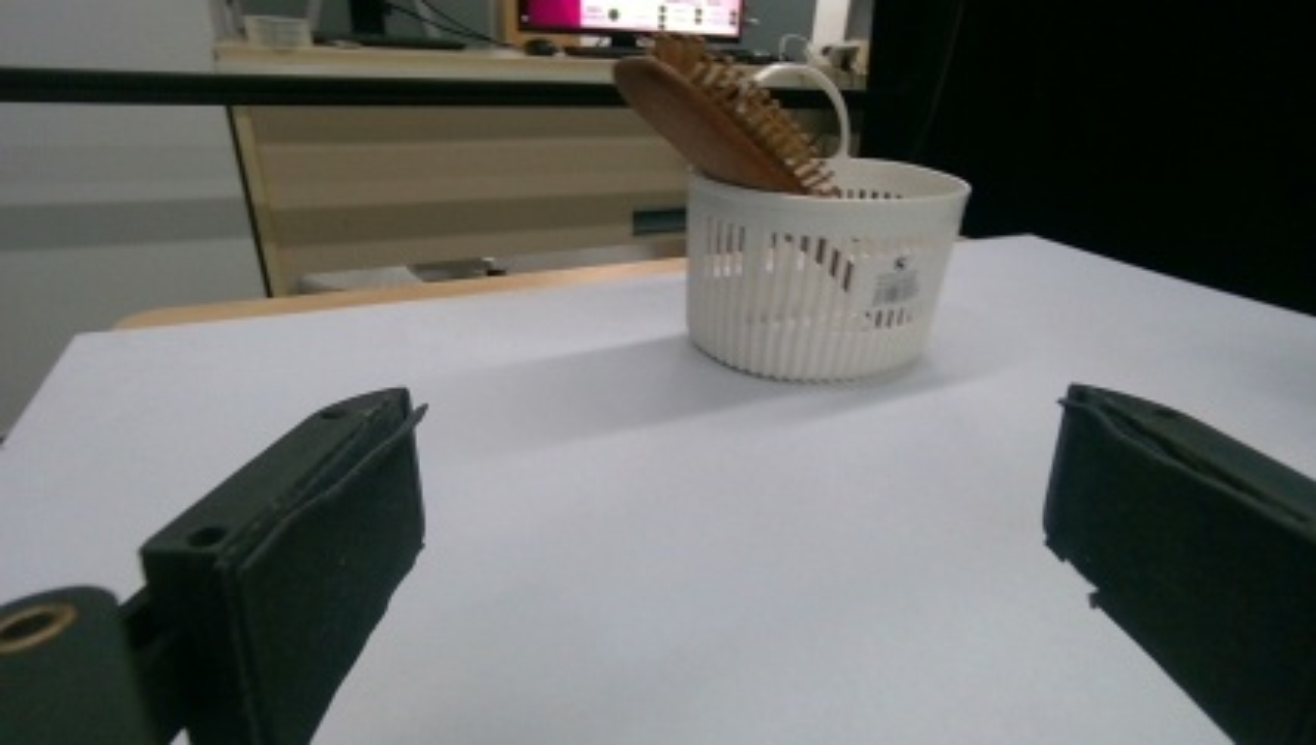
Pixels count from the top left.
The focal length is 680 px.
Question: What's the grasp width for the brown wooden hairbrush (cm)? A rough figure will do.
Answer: 5

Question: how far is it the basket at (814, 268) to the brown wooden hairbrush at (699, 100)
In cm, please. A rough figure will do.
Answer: 10

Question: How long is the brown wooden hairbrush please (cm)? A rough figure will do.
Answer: 9

